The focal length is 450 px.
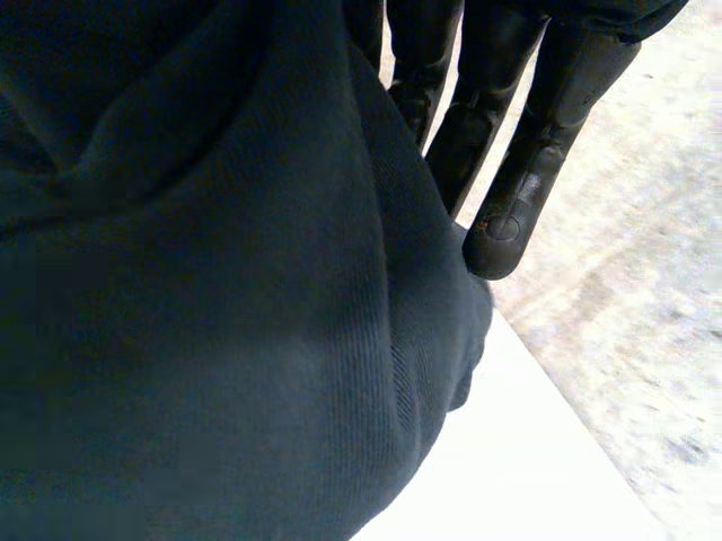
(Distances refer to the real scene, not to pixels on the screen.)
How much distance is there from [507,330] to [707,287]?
21.0cm

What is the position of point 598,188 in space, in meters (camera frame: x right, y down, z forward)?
(0.296, -0.096, 0.542)

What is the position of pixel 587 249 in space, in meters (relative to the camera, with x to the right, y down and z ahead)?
(0.280, -0.021, 0.538)

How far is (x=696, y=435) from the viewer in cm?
45.0

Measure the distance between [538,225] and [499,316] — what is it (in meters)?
0.129

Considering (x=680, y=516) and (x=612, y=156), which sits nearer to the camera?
(x=680, y=516)

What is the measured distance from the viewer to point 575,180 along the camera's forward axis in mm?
558

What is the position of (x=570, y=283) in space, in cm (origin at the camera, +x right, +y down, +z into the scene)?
(26.1, 2.0, 54.2)

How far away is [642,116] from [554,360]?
311 mm

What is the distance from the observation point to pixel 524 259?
57.8 cm

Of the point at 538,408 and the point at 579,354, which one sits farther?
the point at 579,354

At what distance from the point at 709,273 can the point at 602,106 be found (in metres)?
0.236

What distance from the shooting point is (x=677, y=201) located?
0.494 metres

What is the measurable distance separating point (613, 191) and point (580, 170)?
0.048 meters

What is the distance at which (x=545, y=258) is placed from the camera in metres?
0.563

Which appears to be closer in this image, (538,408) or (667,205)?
(538,408)

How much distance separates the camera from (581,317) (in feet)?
1.734

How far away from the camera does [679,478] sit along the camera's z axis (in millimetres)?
452

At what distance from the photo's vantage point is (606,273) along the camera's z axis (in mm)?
522

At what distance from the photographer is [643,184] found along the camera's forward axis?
51.6cm

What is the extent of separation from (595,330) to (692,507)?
192mm
